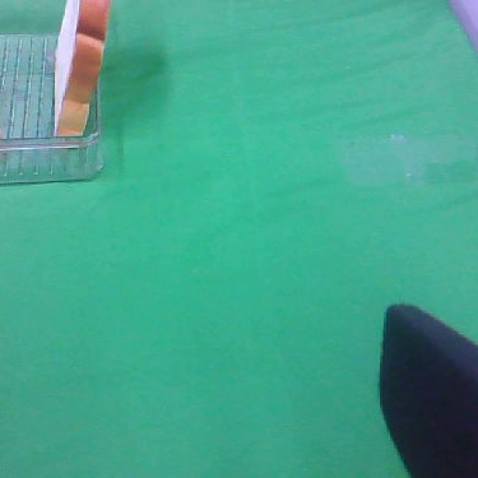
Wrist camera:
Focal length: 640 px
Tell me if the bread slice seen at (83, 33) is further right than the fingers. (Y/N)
N.
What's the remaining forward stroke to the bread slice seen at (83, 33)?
Approximately 31.1 centimetres.
